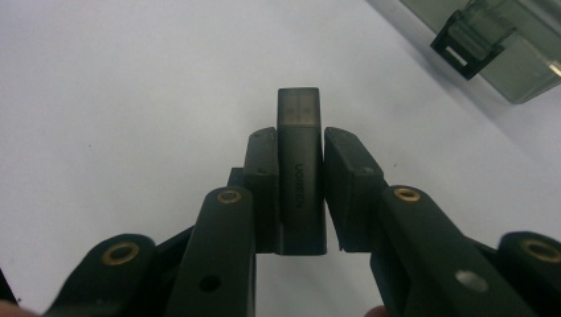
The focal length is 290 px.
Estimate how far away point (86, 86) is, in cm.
16.3
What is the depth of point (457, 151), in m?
0.141
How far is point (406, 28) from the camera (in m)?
0.157
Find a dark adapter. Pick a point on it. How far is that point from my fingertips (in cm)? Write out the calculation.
Where the fingertips would meet: pixel (302, 175), depth ≈ 11.2 cm
Dark adapter: pixel (301, 241), depth ≈ 9.0 cm
Ahead = object depth − fingertip depth = 9.0 − 11.2 = -2.2 cm
Right of the fingertips ≈ -0.2 cm
Down from the fingertips ≈ 1.9 cm
Total distance = √(ahead² + right² + down²) = √((-2.2)² + (-0.2)² + 1.9²) = 2.9 cm
